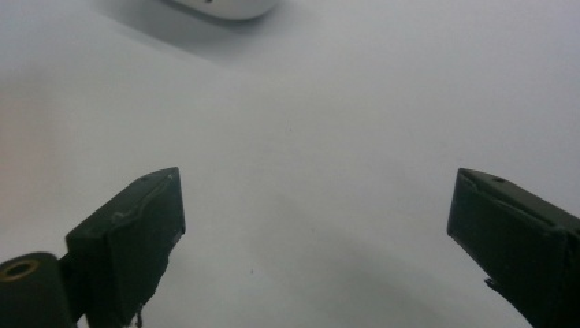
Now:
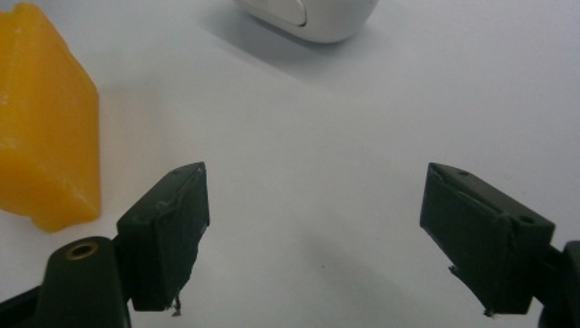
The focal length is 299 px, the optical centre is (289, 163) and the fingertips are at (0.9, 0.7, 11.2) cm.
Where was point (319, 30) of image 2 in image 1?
[230, 6]
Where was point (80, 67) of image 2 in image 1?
out of view
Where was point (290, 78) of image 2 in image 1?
[203, 62]
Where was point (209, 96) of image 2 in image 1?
[107, 87]
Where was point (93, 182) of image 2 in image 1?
out of view
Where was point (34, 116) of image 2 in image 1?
out of view
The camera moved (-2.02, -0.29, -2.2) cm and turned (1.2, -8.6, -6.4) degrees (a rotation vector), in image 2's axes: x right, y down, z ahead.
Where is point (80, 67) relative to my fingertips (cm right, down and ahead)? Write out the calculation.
Match in image 1: out of view, so can't triangulate
Estimated depth ≈ 19.2 cm
Right of the camera ≈ -13.6 cm
Down from the camera ≈ -6.3 cm
From the fingertips = (right, down, depth) − fingertips = (-13.6, -6.3, 19.2) − (0.9, 0.7, 11.2) = (-14.5, -7.0, 8.0) cm
Between the fingers? no
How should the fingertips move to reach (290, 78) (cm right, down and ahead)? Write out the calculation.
Match in image 1: (203, 62)
Lens distortion: small
Corrected for the turn = (203, 62) rotated by (-1.2, 8.6, 6.4) degrees = (261, 65)
Disparity in x = 261 − 290 = -29 px
Pixels from centre = 261 − 289 = -28 px
Depth = (focal length × move right − pixels from centre × move ahead) ÷ disparity = (299 × (-2.02) − (-28) × (-2.2)) ÷ (-29) = (-603.98 − 61.6) ÷ (-29) = -665.58 ÷ (-29) = 23.0 cm
Right of the camera = (x − centre x) × depth ÷ focal length = (290 − 289) × 23.0 ÷ 299 = 0.1 cm
Down from the camera = (y − centre y) × depth ÷ focal length = (78 − 163) × 23.0 ÷ 299 = -6.5 cm
From the fingertips = (right, down, depth) − fingertips = (0.1, -6.5, 23.0) − (0.9, 0.7, 11.2) = (-0.8, -7.2, 11.8) cm
Between the fingers? no
